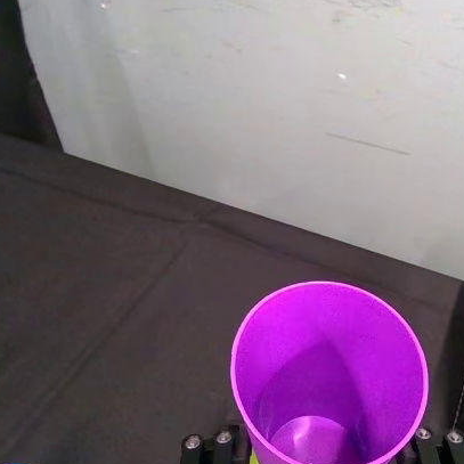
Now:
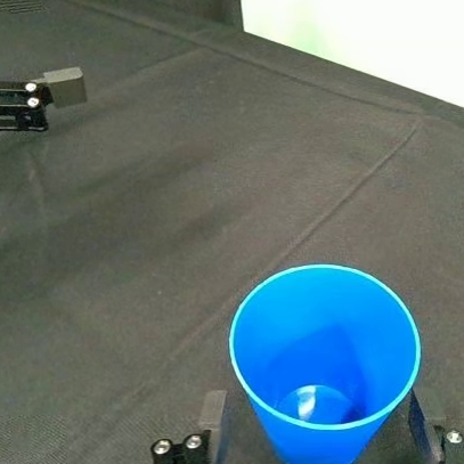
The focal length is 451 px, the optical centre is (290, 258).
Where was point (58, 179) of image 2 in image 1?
out of view
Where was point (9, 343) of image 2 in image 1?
out of view
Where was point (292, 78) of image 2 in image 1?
[79, 195]
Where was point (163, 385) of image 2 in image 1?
out of view
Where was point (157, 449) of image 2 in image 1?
on the gripper
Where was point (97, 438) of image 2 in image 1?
out of view
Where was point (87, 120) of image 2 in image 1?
out of view
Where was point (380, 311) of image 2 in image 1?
out of view
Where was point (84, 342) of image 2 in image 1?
out of view
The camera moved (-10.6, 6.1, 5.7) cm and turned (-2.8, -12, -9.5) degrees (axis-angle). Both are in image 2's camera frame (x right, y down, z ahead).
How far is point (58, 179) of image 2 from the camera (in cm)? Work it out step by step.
Same point in image 1: out of view, so can't triangulate
Depth ≈ 34.2 cm
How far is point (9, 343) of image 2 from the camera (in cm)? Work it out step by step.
Same point in image 1: out of view, so can't triangulate
Depth ≈ 24.6 cm
